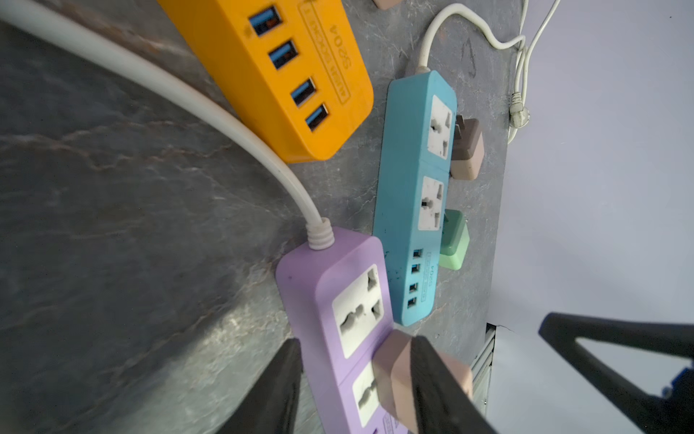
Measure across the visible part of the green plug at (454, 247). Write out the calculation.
True size ≈ 5.4 cm
Edges: (452, 269), (458, 211)
Size in pixels = √((458 − 452)² + (269 − 211)²) = 58 px
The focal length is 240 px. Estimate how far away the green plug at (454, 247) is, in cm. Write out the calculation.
Depth = focal length × true size / size in pixels = 240 × 5.4 / 58 = 22.3 cm
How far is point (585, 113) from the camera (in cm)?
42.4
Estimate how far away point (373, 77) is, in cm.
16.0
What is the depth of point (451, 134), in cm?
18.5
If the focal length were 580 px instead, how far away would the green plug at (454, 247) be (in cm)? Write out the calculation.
Depth = focal length × true size / size in pixels = 580 × 5.4 / 58 = 54.0 cm
